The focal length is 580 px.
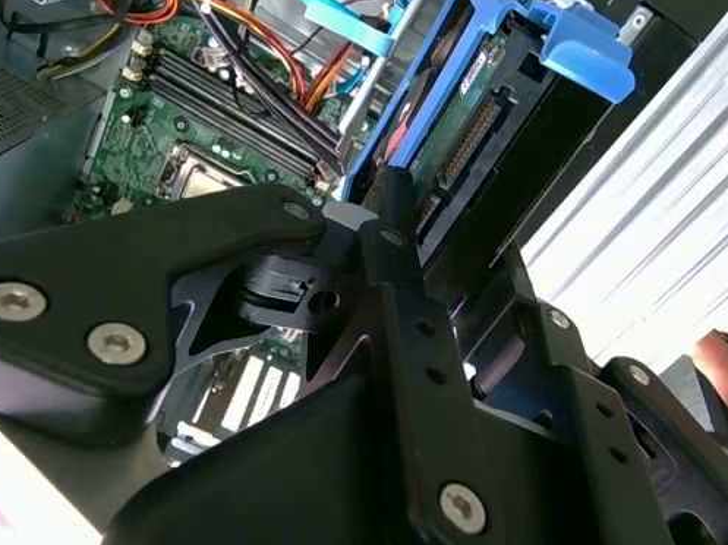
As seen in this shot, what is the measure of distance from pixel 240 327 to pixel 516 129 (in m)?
0.073

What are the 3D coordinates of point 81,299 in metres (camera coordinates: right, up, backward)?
(-0.034, -0.003, -0.073)

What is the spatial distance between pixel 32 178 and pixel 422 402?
15.66 inches

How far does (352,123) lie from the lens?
279mm

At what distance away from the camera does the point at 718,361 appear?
0.780 metres

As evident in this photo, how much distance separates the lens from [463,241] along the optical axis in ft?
0.464

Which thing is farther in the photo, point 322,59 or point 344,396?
point 322,59

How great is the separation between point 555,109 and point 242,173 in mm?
351

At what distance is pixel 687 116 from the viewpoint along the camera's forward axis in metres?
0.398

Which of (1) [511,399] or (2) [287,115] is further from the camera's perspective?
(2) [287,115]

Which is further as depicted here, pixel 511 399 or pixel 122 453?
pixel 511 399

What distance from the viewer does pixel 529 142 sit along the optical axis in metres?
0.127

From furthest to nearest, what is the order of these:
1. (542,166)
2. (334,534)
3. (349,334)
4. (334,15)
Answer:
(334,15) > (542,166) > (349,334) > (334,534)

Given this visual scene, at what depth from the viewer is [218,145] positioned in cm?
43.1

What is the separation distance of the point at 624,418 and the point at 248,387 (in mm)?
440

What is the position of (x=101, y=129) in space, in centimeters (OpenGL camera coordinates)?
(-19.8, 10.8, -44.8)

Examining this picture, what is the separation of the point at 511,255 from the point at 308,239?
5.6 centimetres

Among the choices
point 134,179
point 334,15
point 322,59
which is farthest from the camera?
point 134,179

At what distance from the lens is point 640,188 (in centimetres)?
43.1

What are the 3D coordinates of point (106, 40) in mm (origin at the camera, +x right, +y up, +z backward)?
(-173, 157, -396)

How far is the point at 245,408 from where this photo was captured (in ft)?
1.592

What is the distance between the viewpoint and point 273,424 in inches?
2.92

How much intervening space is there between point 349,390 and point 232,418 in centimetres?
41.2
